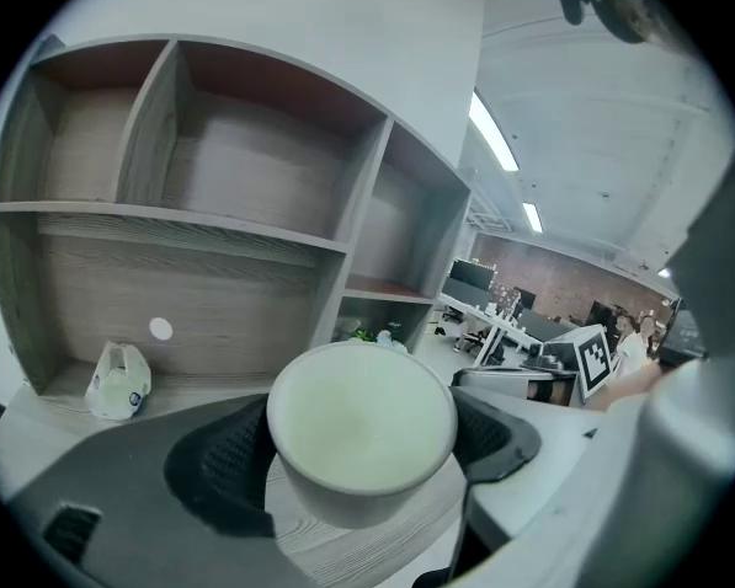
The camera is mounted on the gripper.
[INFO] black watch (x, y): not in view
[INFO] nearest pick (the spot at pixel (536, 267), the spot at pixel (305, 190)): the spot at pixel (305, 190)
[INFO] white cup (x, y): (362, 425)
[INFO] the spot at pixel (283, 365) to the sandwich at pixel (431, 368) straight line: no sandwich visible
